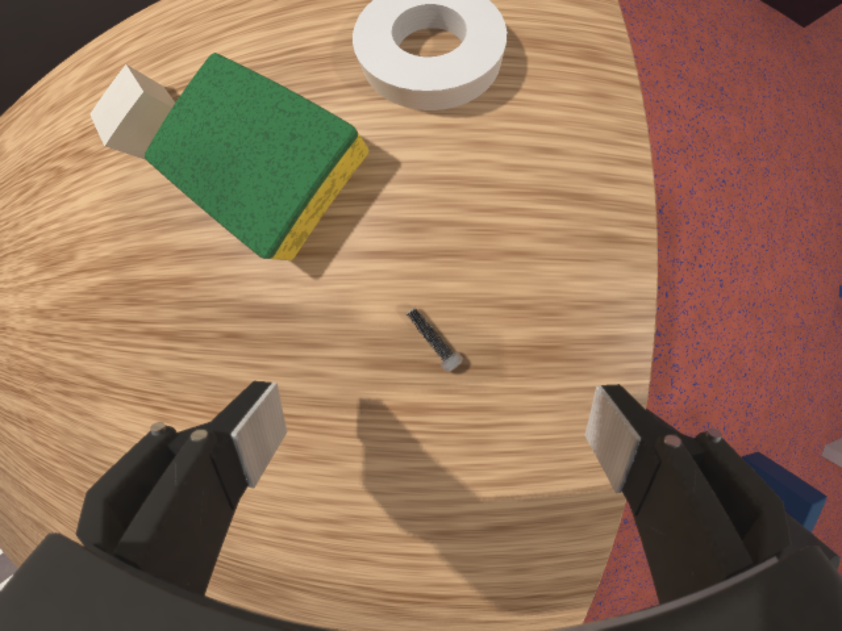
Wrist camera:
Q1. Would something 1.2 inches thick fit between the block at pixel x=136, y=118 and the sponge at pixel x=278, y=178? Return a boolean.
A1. False

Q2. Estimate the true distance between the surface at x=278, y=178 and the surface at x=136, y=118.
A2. Approximately 4.0 inches.

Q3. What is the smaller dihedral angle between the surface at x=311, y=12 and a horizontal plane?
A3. Approximately 0°.

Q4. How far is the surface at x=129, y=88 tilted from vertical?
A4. Approximately 90°.

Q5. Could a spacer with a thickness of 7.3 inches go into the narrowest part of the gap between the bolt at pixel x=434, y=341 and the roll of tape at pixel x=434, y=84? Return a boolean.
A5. False

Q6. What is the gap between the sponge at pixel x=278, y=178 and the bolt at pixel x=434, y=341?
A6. Approximately 2.1 inches.

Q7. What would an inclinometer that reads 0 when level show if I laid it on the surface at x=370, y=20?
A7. Approximately 0°.

